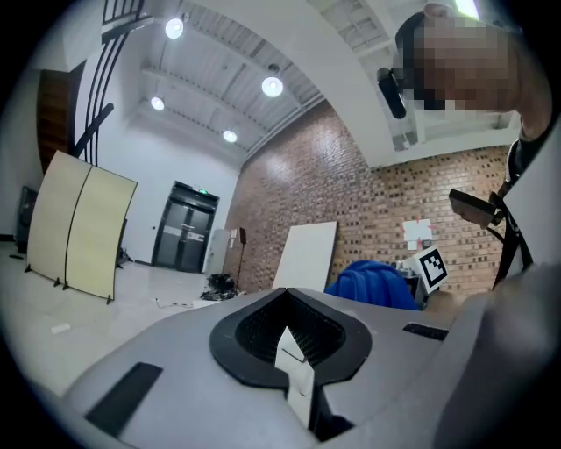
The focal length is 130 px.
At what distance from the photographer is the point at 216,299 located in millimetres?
2657
